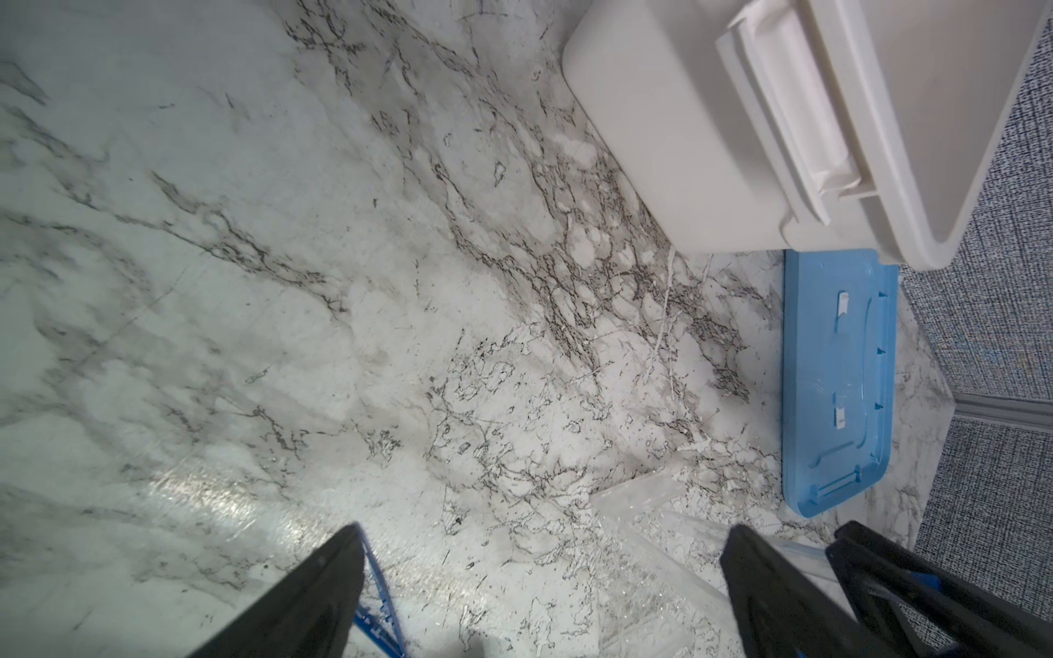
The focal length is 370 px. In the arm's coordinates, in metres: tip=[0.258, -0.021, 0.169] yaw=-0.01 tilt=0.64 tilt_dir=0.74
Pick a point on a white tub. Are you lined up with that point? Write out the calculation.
White tub: pixel (683, 143)
Going straight down, the gripper lands at: (416, 410)
Offset right in the picture: about 0.156 m
Offset up in the picture: about 0.162 m
Picture right, in the arm's axes = (cos(yaw), sin(yaw)) = (cos(-0.01), sin(-0.01)) = (1.000, -0.010)
Picture up, in the arm's axes = (-sin(yaw), cos(yaw)) = (0.010, 1.000)
Move = offset right * picture right + offset up * picture up = 0.156 * (1.000, -0.010) + 0.162 * (0.010, 1.000) = (0.158, 0.160) m
New position = tip + move = (0.258, -0.021) + (0.158, 0.160) = (0.416, 0.139) m
Distance to move = sqrt(0.158^2 + 0.160^2) = 0.225 m
Lined up (within 0.02 m)? 0.225 >= 0.02, so no
